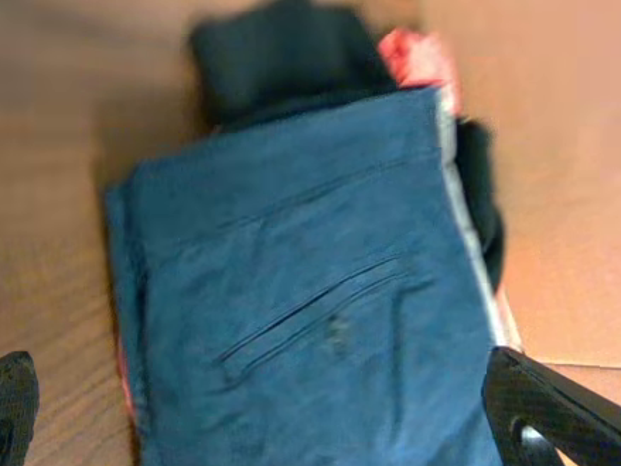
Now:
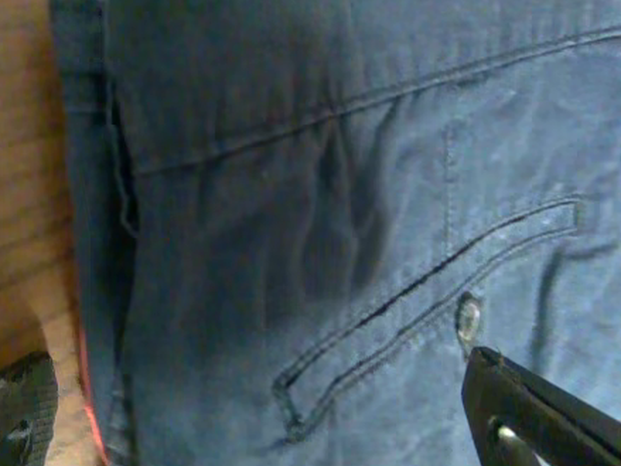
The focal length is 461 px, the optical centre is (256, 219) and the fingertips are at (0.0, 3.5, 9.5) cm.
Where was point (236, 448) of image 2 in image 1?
[197, 392]
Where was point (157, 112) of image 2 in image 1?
[152, 234]
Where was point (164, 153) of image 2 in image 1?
[157, 252]
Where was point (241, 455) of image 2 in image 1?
[199, 395]
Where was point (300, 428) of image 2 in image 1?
[231, 383]
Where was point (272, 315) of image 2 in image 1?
[213, 326]
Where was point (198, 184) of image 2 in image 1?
[171, 266]
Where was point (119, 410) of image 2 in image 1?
[139, 379]
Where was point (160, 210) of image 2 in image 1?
[156, 279]
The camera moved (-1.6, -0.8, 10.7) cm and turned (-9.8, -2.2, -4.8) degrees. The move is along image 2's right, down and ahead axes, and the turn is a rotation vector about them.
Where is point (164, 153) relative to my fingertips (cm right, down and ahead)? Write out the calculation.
Match in image 1: (157, 252)
Lens distortion: small, but there's too little parallax to triangulate reliably
Depth by eye ≈ 9.8 cm
Right of the camera = (x - centre x) × depth / focal length = (164 - 256) × 9.8 / 461 = -2.0 cm
Down from the camera = (y - centre y) × depth / focal length = (153 - 219) × 9.8 / 461 = -1.4 cm
Offset = (right, down, depth) - fingertips = (-2.0, -1.4, 9.8) - (0.0, 3.5, 9.5) = (-2.0, -4.9, 0.3) cm
Would the fingertips close on that exact spot? no
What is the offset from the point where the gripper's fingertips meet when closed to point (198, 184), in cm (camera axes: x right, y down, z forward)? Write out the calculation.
Match in image 1: (171, 266)
Lens distortion: small
With the camera's turn undone = (171, 266) rotated by (9.8, 2.2, 4.8) degrees = (189, 180)
Parallax in x = 189 - 198 = -9 px, too small to triangulate
Depth by eye ≈ 10.2 cm
Right of the camera = (x - centre x) × depth / focal length = (198 - 256) × 10.2 / 461 = -1.3 cm
Down from the camera = (y - centre y) × depth / focal length = (184 - 219) × 10.2 / 461 = -0.8 cm
Offset = (right, down, depth) - fingertips = (-1.3, -0.8, 10.2) - (0.0, 3.5, 9.5) = (-1.3, -4.3, 0.7) cm
Would the fingertips close on that exact spot? no
